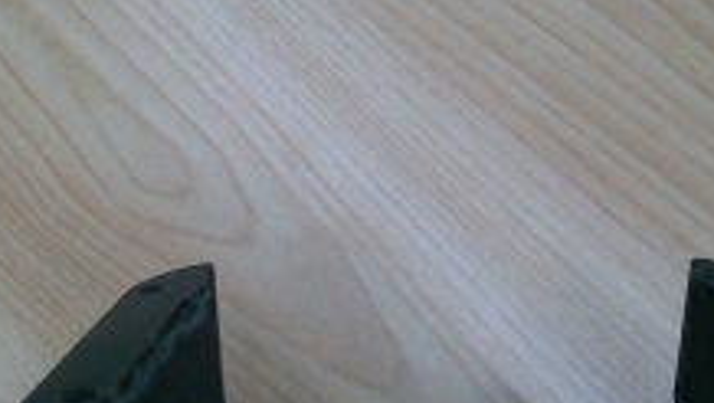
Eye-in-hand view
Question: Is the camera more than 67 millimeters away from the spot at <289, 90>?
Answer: yes

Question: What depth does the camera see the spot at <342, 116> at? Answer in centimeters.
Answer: 14.1 centimeters

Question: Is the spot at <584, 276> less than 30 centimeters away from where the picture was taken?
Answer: yes

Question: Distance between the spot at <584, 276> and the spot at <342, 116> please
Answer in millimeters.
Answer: 56 millimeters

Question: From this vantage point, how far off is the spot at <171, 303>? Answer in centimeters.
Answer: 8.2 centimeters

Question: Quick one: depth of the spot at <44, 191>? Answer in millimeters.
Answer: 124 millimeters

